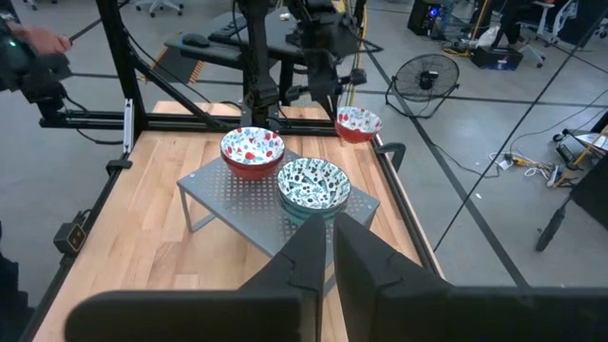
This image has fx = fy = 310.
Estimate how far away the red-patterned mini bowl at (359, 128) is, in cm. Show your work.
Physical span: about 10.0 cm
Edges: (336, 121), (379, 130)
Span in the image = sqrt((379 - 336)^2 + (130 - 121)^2) = 44 px
Depth = focal length * physical span / span in the image = 310 * 10.0 / 44 = 70.5 cm
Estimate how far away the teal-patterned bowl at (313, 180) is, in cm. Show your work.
Physical span: about 11.5 cm
Edges: (278, 185), (350, 185)
Span in the image = 350 - 278 = 72 px
Depth = focal length * physical span / span in the image = 310 * 11.5 / 72 = 49.5 cm
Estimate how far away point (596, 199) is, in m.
2.012
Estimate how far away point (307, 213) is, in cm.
46.3
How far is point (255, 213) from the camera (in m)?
0.541
